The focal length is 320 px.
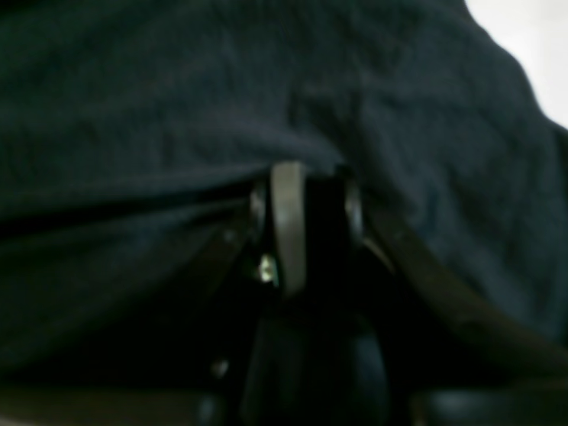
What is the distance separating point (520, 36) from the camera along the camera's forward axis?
123mm

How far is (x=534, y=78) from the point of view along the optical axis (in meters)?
0.120

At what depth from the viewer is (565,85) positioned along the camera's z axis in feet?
0.387

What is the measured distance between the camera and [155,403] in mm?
41
